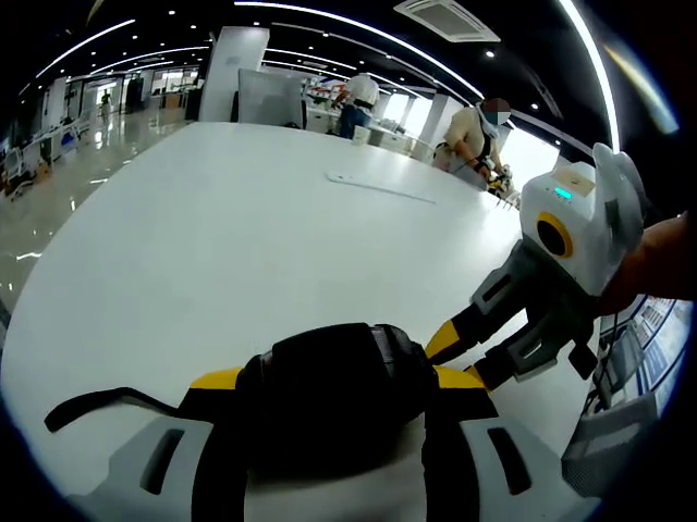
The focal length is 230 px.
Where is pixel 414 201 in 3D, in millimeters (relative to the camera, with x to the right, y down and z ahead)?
(170, -156, 523)

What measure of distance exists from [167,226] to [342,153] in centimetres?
60.2

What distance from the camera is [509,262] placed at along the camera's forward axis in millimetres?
137

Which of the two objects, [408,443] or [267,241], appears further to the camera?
[267,241]

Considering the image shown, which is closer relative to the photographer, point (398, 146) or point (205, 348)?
point (205, 348)

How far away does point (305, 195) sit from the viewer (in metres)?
0.362

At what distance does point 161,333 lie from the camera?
127mm

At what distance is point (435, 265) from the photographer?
0.317 metres

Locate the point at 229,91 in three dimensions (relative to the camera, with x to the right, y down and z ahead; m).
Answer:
(-1.736, -2.654, 2.427)

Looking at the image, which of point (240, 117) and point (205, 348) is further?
point (240, 117)

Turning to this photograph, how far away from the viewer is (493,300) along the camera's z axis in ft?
0.439

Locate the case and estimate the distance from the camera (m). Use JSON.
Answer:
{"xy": [332, 392], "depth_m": 0.070}

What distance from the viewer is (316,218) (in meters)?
0.315

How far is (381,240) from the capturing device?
0.322 metres

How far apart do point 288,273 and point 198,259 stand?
9.1 centimetres

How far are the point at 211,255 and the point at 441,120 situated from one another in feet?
19.799

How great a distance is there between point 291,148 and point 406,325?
574mm

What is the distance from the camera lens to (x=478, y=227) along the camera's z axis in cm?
56.2
